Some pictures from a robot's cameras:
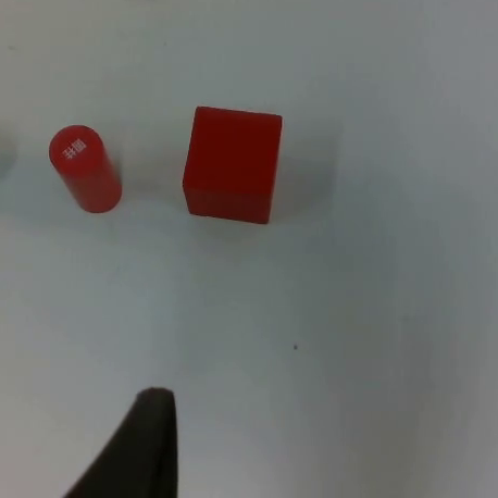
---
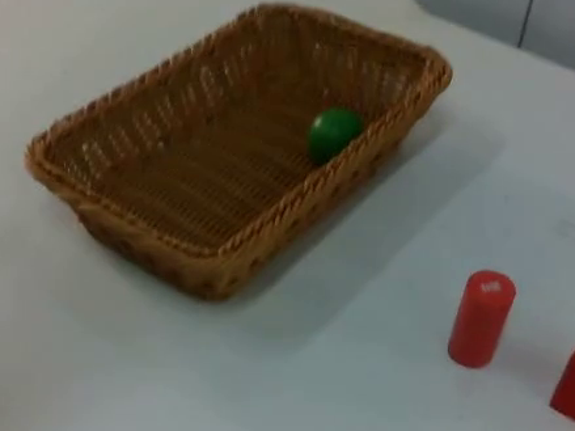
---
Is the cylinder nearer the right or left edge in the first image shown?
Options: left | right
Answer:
left
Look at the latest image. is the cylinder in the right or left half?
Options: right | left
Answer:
right
